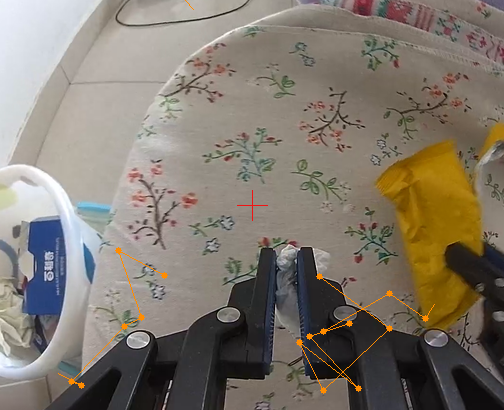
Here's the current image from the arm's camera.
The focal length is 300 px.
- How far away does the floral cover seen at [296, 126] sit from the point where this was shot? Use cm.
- The depth is 23 cm.
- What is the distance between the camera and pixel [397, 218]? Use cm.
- Roughly 21 cm.
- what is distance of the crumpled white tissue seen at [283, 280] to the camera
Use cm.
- Its depth is about 12 cm.
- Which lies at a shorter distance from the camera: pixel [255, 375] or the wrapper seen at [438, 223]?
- Pixel [255, 375], I think.
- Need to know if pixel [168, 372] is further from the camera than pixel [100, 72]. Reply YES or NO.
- NO.
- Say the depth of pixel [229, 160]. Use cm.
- Pixel [229, 160] sits about 22 cm away.
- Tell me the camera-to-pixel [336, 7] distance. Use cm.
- Roughly 18 cm from the viewpoint.
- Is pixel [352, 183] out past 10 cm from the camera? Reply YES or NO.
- YES.
